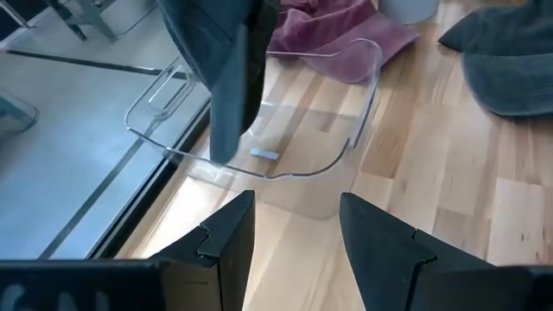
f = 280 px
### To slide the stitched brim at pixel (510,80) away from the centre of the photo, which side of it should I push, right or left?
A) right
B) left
B

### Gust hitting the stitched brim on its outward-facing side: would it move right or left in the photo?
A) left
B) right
A

